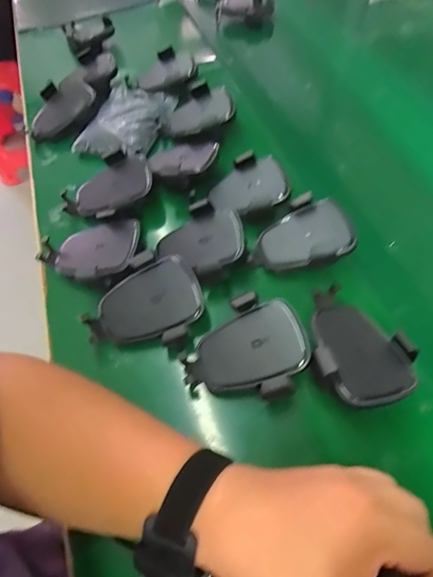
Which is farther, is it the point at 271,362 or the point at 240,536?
the point at 271,362

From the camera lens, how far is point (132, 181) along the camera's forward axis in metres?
0.505

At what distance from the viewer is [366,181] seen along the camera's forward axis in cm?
52.3

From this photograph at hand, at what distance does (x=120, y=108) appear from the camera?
0.565 metres

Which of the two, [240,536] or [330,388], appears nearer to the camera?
[240,536]

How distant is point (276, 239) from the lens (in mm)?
414

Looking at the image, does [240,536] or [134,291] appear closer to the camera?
[240,536]

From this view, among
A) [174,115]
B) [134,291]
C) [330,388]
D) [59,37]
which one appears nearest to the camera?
[330,388]

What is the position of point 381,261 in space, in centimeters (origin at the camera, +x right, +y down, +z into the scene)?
(25.3, -4.3, 56.3)

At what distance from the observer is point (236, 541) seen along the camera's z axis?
219 mm

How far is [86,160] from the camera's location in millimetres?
546

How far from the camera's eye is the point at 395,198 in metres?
0.528

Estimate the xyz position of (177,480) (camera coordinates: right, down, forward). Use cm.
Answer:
(-2.4, 11.8, 23.9)

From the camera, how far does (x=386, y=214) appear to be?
540mm

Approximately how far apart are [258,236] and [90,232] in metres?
0.194

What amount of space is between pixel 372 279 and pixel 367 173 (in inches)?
6.37

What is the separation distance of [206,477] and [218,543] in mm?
36

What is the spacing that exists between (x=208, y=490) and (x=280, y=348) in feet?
0.453

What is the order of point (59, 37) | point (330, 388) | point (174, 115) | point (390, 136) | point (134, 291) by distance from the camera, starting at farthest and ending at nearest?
point (59, 37) > point (174, 115) > point (390, 136) > point (134, 291) > point (330, 388)

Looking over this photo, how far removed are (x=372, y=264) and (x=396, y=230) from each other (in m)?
0.061

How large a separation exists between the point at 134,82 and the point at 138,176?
0.702 feet

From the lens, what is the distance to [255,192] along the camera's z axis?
1.415 feet

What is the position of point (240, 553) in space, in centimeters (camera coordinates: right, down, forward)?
(1.4, 14.6, 21.8)
